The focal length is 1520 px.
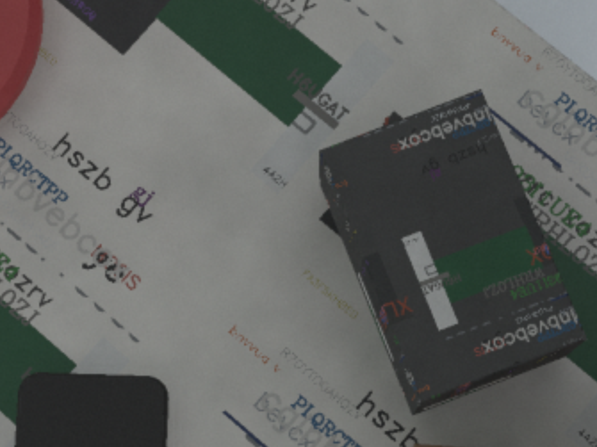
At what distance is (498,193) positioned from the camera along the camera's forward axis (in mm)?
686

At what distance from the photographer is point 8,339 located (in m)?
0.74

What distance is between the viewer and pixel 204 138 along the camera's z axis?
0.76m

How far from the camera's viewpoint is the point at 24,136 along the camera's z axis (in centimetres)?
76.2

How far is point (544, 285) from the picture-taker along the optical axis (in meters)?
0.68
